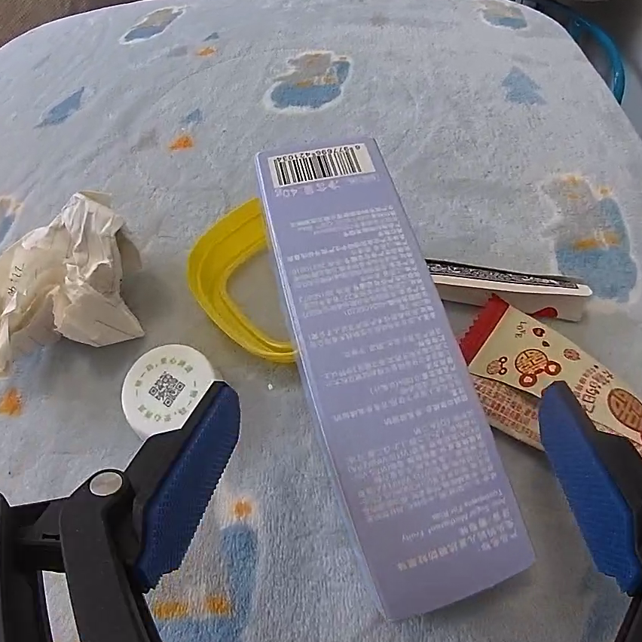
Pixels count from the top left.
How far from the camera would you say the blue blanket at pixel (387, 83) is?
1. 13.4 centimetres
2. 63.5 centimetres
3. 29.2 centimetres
3
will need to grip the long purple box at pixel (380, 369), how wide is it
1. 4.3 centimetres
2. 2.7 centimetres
1
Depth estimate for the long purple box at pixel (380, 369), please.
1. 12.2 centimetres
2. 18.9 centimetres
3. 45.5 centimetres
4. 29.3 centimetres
1
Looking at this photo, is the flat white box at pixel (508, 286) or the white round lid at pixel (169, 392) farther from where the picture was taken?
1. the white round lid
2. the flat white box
2
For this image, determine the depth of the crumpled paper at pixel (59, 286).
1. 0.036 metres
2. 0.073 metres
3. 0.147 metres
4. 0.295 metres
3
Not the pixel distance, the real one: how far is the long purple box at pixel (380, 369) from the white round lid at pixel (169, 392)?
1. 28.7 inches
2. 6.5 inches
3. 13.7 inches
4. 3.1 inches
4
